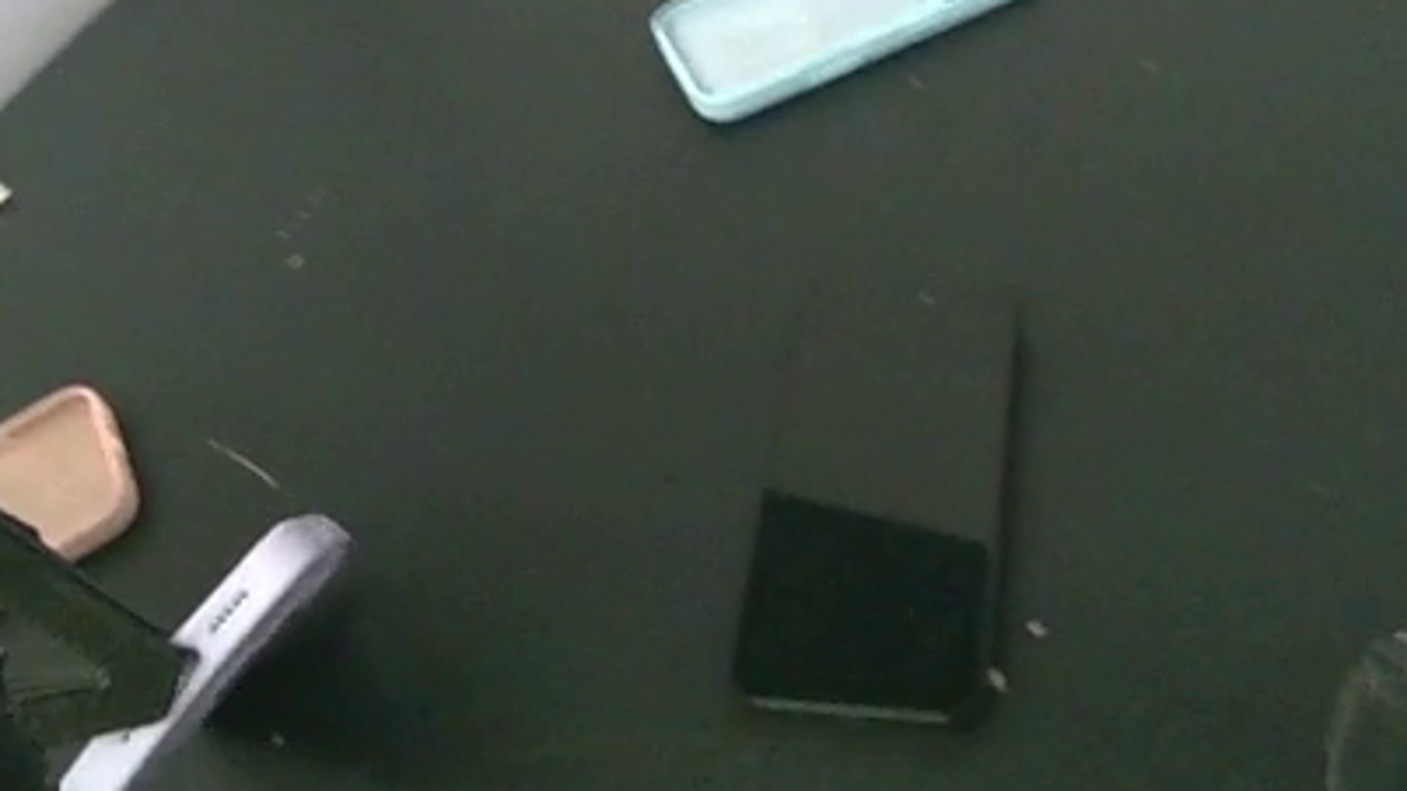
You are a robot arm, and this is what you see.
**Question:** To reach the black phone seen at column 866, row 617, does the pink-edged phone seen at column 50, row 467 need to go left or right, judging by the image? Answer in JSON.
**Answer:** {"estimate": "right"}

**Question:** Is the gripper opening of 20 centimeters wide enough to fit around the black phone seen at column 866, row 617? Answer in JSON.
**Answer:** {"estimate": true}

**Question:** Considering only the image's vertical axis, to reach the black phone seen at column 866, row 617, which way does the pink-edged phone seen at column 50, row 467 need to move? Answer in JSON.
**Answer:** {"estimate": "down"}

